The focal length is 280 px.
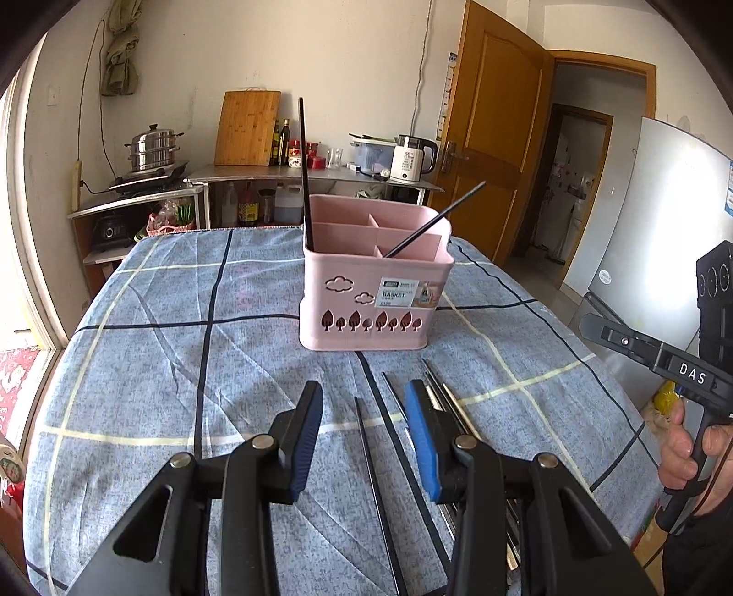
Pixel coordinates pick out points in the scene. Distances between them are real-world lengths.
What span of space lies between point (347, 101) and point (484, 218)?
1101 mm

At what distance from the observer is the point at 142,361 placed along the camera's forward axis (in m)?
0.228

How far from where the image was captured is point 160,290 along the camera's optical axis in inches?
12.94

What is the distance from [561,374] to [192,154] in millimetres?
1757

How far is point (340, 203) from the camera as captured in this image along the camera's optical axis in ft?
0.982

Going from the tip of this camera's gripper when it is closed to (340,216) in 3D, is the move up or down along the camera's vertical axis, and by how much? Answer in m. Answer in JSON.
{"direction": "up", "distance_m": 0.147}

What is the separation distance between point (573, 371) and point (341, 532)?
0.363 m

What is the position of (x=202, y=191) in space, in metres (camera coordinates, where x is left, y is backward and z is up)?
(0.659, -0.950, 0.510)

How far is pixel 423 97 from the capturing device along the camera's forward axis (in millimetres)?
1340

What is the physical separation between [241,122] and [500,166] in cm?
150.1

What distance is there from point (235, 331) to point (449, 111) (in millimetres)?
1500

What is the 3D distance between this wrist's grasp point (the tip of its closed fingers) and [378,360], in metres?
0.164

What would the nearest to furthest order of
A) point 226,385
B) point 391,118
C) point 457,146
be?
point 226,385 → point 457,146 → point 391,118

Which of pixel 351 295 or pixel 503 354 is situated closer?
pixel 351 295

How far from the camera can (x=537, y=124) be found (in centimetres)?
125.0

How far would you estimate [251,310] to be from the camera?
327 millimetres

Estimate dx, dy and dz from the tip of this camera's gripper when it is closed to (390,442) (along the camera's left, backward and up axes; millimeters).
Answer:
(-23, -87, -71)

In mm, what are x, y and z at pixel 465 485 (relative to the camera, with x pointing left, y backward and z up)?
(-27, -61, -45)

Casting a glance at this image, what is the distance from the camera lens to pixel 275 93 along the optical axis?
3.559 feet

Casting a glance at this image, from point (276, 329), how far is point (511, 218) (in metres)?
1.895

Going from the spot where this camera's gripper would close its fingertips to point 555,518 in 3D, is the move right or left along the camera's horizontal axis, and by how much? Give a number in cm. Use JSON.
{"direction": "right", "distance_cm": 4.7}

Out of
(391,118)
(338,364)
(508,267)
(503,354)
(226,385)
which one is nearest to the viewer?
(226,385)

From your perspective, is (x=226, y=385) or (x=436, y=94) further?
(x=436, y=94)

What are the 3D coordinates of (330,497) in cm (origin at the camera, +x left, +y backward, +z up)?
(2.2, -17.2, -13.0)

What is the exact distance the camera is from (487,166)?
4.517 ft

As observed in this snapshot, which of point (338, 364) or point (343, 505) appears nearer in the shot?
point (343, 505)

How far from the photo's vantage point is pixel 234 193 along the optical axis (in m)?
1.263
